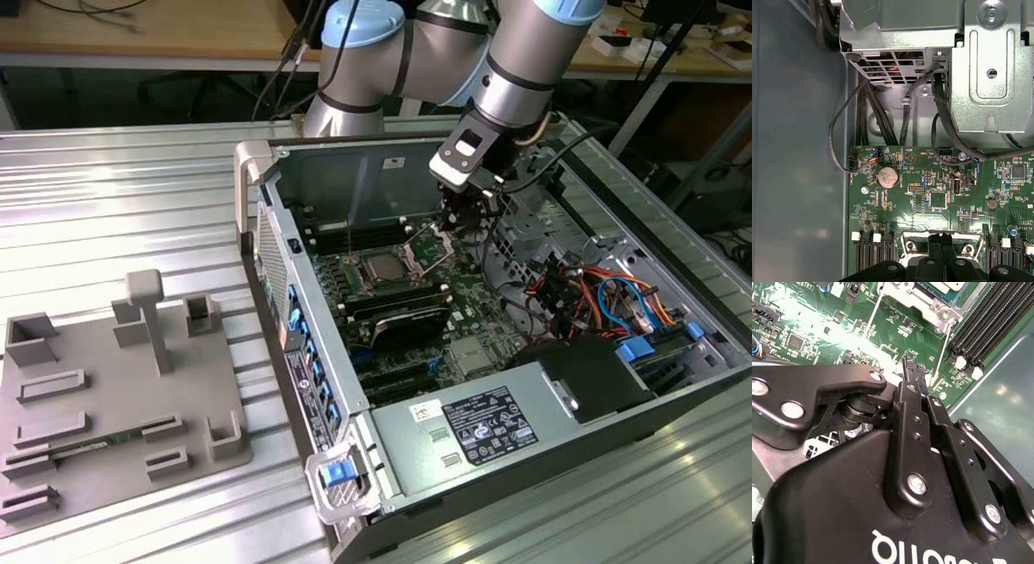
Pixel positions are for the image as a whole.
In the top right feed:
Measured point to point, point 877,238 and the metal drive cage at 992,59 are 174 mm apart.
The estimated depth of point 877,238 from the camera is 212 mm.
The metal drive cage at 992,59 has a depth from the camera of 137 mm.
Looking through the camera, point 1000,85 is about 136 mm away.
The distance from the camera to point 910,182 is 226 mm.
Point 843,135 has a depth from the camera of 227 mm.
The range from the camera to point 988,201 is 212 mm.
